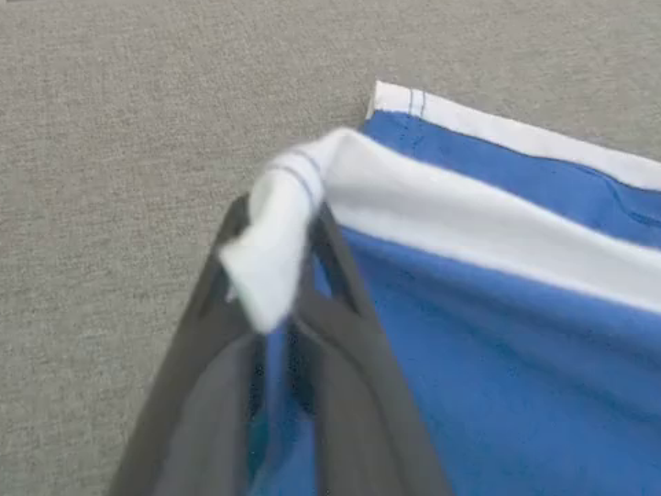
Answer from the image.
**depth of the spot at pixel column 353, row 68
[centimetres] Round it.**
27 cm

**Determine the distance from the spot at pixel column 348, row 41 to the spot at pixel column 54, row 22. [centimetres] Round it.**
13 cm

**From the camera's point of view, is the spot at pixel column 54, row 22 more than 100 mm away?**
yes

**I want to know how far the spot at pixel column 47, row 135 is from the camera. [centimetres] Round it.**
23 cm

